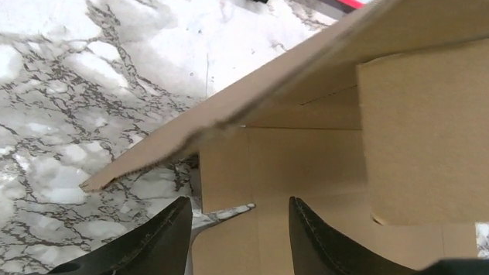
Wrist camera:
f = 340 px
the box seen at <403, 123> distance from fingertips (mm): 76
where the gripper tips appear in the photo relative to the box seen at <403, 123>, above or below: below
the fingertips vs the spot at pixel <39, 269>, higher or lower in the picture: higher
